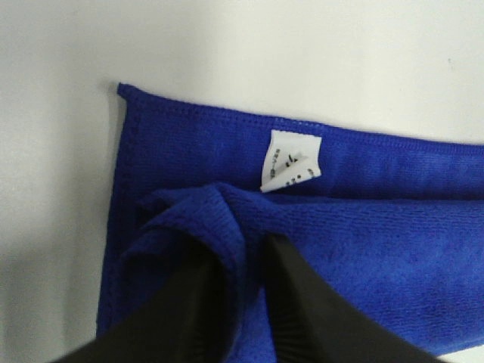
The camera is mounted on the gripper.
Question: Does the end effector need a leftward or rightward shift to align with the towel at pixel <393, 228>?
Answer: Right

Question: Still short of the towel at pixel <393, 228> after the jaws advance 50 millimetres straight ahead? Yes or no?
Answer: No

